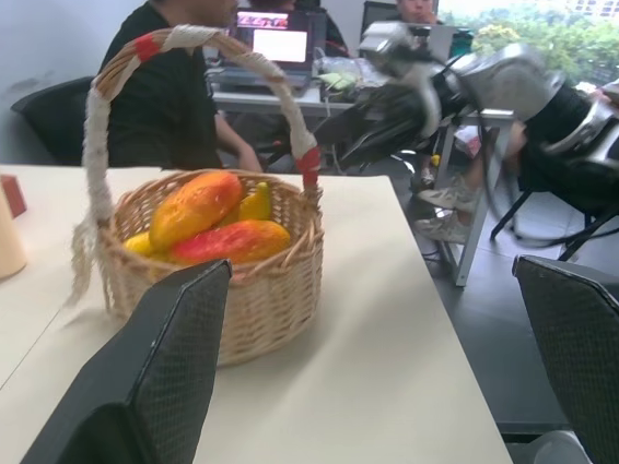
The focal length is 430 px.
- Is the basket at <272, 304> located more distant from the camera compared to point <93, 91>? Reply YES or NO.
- YES
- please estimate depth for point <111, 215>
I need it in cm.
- Maybe 36.4 centimeters.
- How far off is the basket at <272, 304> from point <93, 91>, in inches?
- Roughly 7.8 inches in a straight line.
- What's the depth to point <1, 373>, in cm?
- Looks like 35.1 centimeters.
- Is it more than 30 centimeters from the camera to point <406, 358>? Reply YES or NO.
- YES
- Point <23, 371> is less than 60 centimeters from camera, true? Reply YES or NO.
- YES
